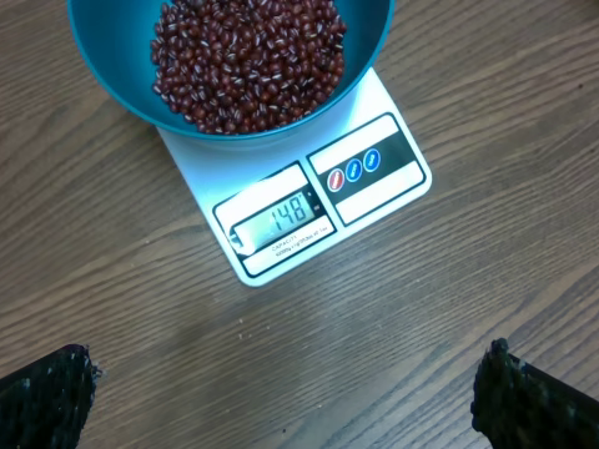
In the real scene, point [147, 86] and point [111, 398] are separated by 21.1 centimetres, point to point.
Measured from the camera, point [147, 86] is 24.8 centimetres away.
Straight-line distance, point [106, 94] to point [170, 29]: 8.0 centimetres.
